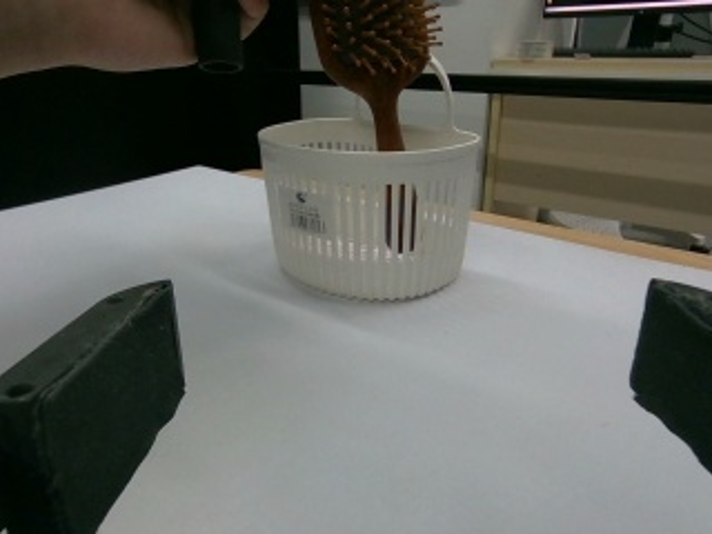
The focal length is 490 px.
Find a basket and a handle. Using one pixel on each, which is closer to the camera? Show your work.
Basket: at (370, 208), depth: about 29.5 cm
Handle: at (210, 45), depth: about 25.1 cm
Compare the depths: 25.1 < 29.5
Answer: handle
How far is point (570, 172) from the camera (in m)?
1.39
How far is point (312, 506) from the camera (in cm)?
18.1
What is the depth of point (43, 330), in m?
0.29
